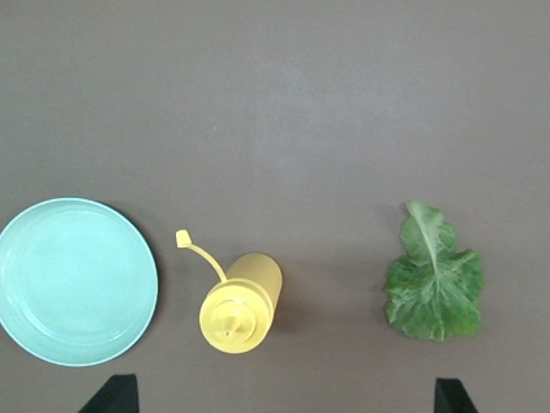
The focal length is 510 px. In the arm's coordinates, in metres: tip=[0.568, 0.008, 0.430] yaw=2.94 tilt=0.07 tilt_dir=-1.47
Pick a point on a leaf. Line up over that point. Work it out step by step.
Leaf: pixel (433, 283)
Where the gripper would land: (320, 239)
Gap right in the image ≈ 0.130 m
Gap up in the image ≈ -0.050 m
Image right, in the arm's axes = (cos(yaw), sin(yaw)) = (cos(2.94), sin(2.94)) = (-0.980, 0.200)
Image up, in the arm's axes = (-sin(yaw), cos(yaw)) = (-0.200, -0.980)
Move = gap right * image right + gap up * image up = 0.130 * (-0.980, 0.200) + (-0.050) * (-0.200, -0.980) = (-0.117, 0.075) m
Target = tip + move = (0.568, 0.008) + (-0.117, 0.075) = (0.451, 0.083) m
Distance to move = sqrt((-0.117)^2 + 0.075^2) = 0.139 m
Lined up to begin with (within 0.02 m)? 0.139 >= 0.02, so no
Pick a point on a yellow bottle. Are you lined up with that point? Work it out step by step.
Yellow bottle: pixel (239, 309)
Where the gripper would land: (320, 239)
Gap right in the image ≈ -0.067 m
Gap up in the image ≈ -0.040 m
Image right, in the arm's axes = (cos(yaw), sin(yaw)) = (cos(2.94), sin(2.94)) = (-0.980, 0.200)
Image up, in the arm's axes = (-sin(yaw), cos(yaw)) = (-0.200, -0.980)
Move = gap right * image right + gap up * image up = -0.067 * (-0.980, 0.200) + (-0.040) * (-0.200, -0.980) = (0.074, 0.026) m
Target = tip + move = (0.568, 0.008) + (0.074, 0.026) = (0.642, 0.034) m
Distance to move = sqrt(0.074^2 + 0.026^2) = 0.078 m
Lined up (within 0.02 m)? 0.078 >= 0.02, so no
